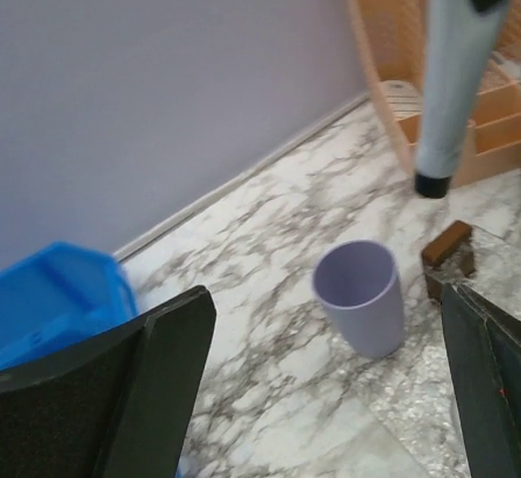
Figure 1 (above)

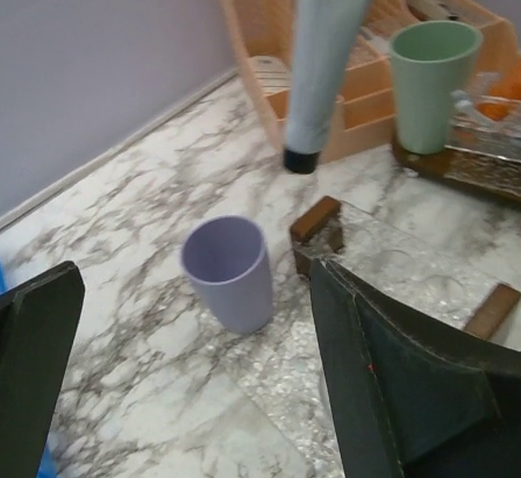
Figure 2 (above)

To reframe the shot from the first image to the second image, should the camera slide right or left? right
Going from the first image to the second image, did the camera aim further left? no
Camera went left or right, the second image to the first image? left
